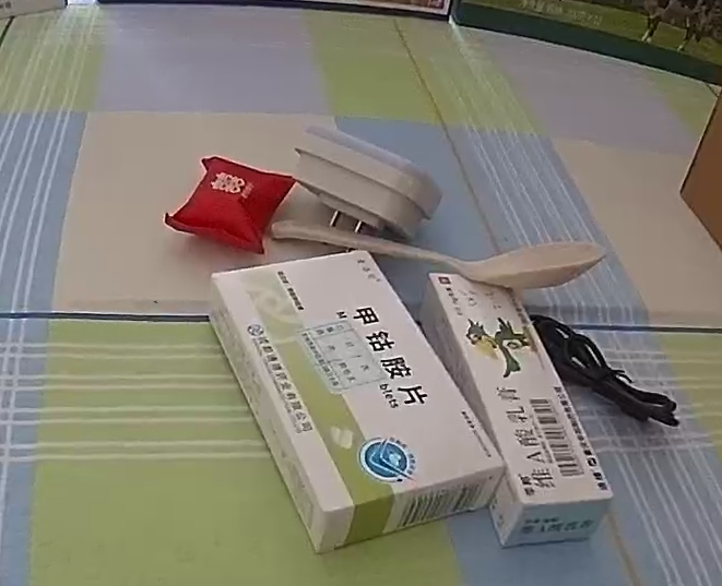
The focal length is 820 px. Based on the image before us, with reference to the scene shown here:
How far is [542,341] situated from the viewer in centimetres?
35.8

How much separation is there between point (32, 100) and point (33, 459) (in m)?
0.265

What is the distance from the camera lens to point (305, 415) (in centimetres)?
28.0

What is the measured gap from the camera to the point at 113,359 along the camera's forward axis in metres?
0.315

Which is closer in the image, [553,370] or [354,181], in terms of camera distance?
[553,370]

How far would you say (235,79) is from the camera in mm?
508

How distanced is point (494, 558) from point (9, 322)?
0.709 ft

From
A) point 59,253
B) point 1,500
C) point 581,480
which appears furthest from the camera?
point 59,253

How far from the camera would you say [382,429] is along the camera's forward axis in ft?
0.923

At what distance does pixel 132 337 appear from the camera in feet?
1.067

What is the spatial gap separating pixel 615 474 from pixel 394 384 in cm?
10.5

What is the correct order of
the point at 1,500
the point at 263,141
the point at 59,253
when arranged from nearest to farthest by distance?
1. the point at 1,500
2. the point at 59,253
3. the point at 263,141

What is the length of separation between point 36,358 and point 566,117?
0.405 meters

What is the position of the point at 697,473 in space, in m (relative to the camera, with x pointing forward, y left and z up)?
(0.333, -0.151, -0.072)

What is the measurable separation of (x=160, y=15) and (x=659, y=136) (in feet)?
1.229

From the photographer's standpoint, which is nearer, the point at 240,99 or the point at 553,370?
the point at 553,370

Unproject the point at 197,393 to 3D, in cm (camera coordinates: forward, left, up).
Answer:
(31.0, 6.3, -3.9)

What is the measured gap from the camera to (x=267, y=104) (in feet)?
1.603

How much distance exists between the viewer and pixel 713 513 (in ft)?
1.043

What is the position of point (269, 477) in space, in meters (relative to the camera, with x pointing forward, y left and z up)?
(0.287, 0.033, -0.066)

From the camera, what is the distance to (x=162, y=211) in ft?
1.284

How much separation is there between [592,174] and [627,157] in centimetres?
4.8

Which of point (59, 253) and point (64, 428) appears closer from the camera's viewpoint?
point (64, 428)
